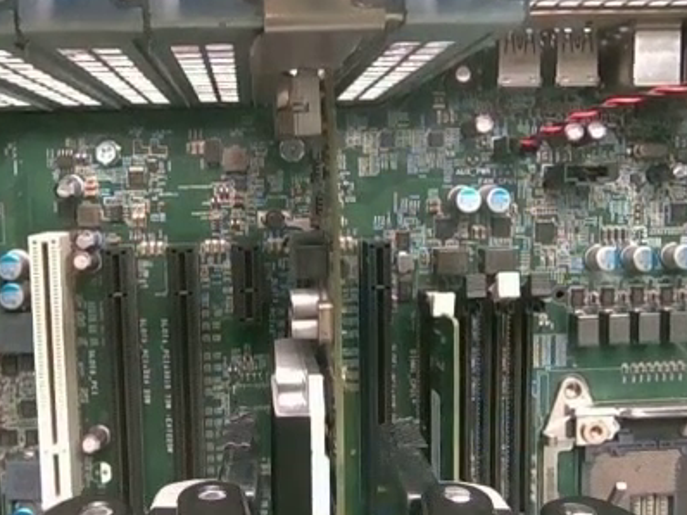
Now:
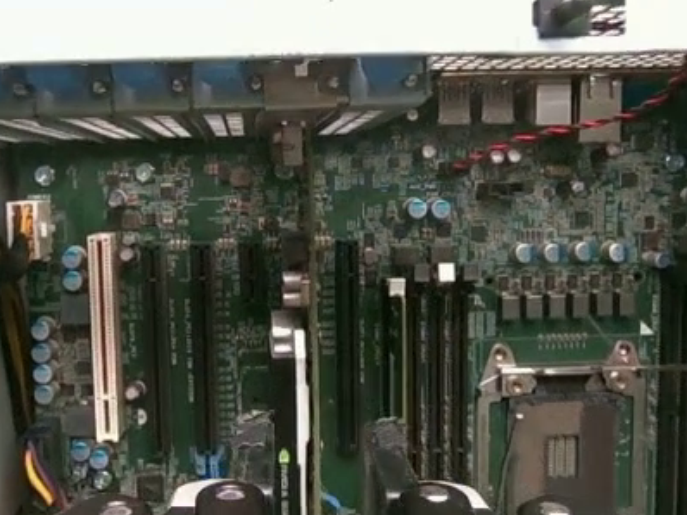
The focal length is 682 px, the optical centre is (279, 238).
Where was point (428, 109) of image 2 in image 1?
[485, 66]
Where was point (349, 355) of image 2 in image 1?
[377, 390]
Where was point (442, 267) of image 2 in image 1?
[503, 277]
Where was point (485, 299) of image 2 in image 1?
[554, 319]
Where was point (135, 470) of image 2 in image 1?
out of view
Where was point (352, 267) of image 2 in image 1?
[383, 276]
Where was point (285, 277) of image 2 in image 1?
[295, 295]
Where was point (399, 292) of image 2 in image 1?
[447, 312]
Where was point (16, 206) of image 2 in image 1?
out of view
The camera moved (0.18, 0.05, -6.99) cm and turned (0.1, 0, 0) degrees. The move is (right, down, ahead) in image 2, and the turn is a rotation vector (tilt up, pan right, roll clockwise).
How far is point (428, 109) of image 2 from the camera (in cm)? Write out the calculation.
Match in image 1: (485, 66)
Lens distortion: small
With the camera's turn undone = (485, 66) rotated by (-0.1, 0, 0) degrees = (485, 67)
Disparity in x = 485 - 428 = 57 px
Pixels from centre = 485 - 279 = 206 px
Depth = (focal length · move right - pixels from centre · move ahead) / disparity = (682 · 0.18 - 206 · (-6.99)) / 57 = (122.76 - (-1439.94)) / 57 = 1562.7 / 57 = 27.4 cm
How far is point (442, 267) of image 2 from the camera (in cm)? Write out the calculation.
Match in image 1: (503, 277)
Lens distortion: small
With the camera's turn undone = (503, 277) rotated by (-0.1, 0, 0) degrees = (503, 278)
Disparity in x = 503 - 442 = 61 px
Pixels from centre = 503 - 279 = 224 px
Depth = (focal length · move right - pixels from centre · move ahead) / disparity = (682 · 0.18 - 224 · (-6.99)) / 61 = (122.76 - (-1565.76)) / 61 = 1688.52 / 61 = 27.7 cm
